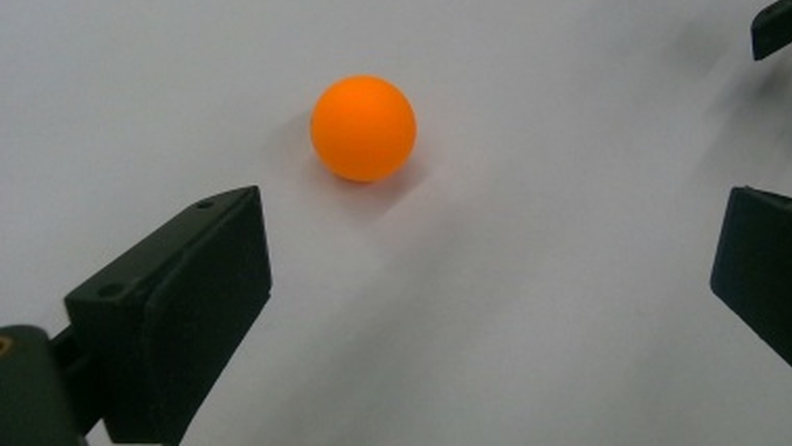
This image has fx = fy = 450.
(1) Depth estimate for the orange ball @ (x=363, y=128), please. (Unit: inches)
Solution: approximately 6.3 inches
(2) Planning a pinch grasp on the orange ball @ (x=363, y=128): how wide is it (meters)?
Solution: approximately 0.038 meters
